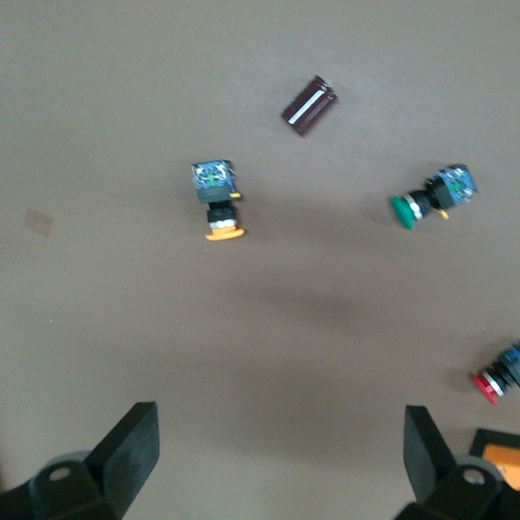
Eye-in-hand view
**Question:** Say whether the red button at (511, 371) is left of the gripper. Answer yes or no.
**Answer:** no

**Question:** Give the vertical distance between the gripper's pointing direction and the dark cylinder at (310, 105) in the hand-mounted camera view. Use a full sentence.
**Answer:** The gripper's vertical error to the dark cylinder at (310, 105), expressed in its own frame, is 0.179m up.

**Question:** Forward gap along the gripper's pointing direction between gripper tips and the dark cylinder at (310, 105)? Use a full sentence.
**Answer:** To be level with the dark cylinder at (310, 105), the gripper must still advance 0.255m.

**Question:** What horizontal-and-vertical displacement aligns the gripper with the green button at (431, 197)? Use a full sentence.
**Answer:** The sideways and vertical offset from the gripper's axis to the green button at (431, 197) is 0.132m right and 0.093m up.

**Question:** how much sideways and how much vertical for the gripper to target the yellow button at (219, 199)
Use a full sentence.
**Answer:** The horizontal and vertical correction to target the yellow button at (219, 199) is 0.079m left and 0.091m up.

**Question:** How much lateral travel brings the tool tip in line with the dark cylinder at (310, 105)? Use a full sentence.
**Answer:** The side offset from the fingertips to the dark cylinder at (310, 105) works out to 0.011m right.

**Question:** What forward distance along the tool axis separates the fingertips from the red button at (511, 371)? Use a full sentence.
**Answer:** The forward offset of the red button at (511, 371) from the gripper's fingertips along the gripper's axis is 0.287m.

